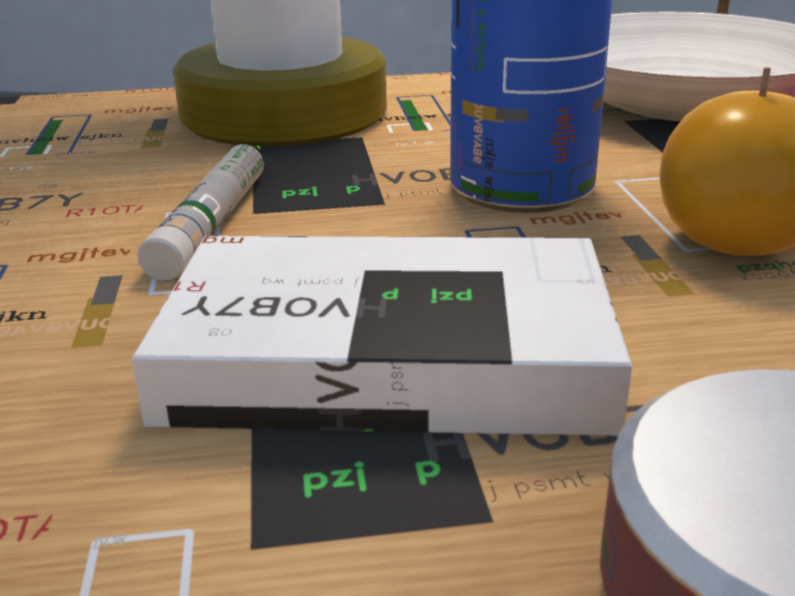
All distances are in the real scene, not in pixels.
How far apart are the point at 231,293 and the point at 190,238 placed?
2.88 inches

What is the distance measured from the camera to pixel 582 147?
37.4 centimetres

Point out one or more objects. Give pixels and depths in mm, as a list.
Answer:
- bowl (693,55): 568 mm
- box (388,338): 246 mm

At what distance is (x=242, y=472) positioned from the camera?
0.769 ft

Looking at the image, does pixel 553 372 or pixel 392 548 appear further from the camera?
pixel 553 372

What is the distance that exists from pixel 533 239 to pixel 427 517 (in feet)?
0.388

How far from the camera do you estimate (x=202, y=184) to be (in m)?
0.373

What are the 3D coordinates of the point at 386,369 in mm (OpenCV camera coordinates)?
(-3, 19, 238)

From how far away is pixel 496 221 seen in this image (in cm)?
37.7

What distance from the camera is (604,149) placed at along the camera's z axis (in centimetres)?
45.5

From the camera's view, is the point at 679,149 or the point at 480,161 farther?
the point at 480,161

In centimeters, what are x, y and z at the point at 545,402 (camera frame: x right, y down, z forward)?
(4.0, 2.8, 24.0)

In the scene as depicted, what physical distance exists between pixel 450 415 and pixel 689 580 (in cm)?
9.6

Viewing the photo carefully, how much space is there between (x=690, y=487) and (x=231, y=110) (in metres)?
0.347

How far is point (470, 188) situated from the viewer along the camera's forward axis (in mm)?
387

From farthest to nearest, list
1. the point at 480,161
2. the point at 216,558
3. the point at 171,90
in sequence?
the point at 171,90 → the point at 480,161 → the point at 216,558

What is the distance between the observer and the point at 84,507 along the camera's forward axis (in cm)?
22.3

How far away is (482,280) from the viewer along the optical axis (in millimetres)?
276
